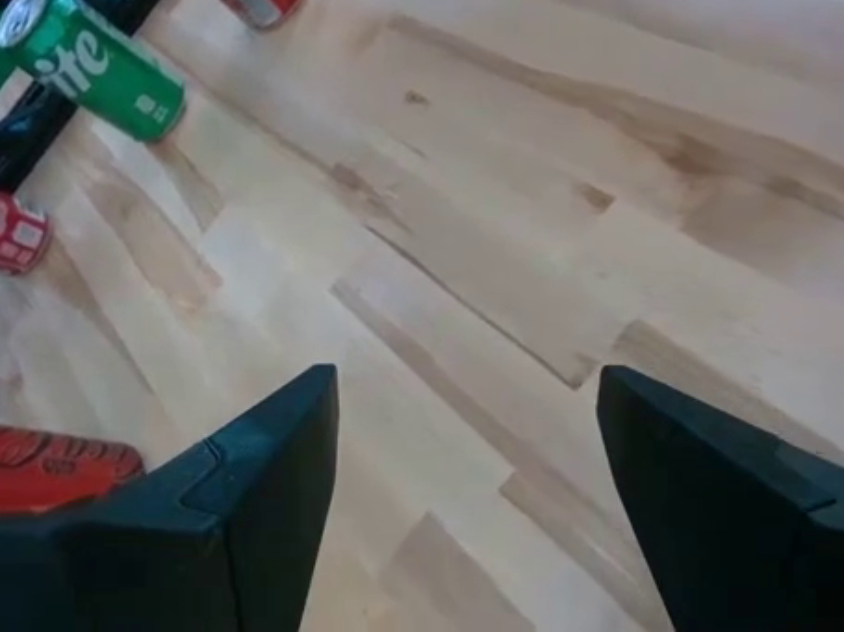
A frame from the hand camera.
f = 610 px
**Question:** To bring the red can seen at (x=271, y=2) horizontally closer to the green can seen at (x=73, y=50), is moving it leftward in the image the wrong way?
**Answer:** No

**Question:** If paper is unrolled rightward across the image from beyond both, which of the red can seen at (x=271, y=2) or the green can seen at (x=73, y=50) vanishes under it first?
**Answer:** The green can

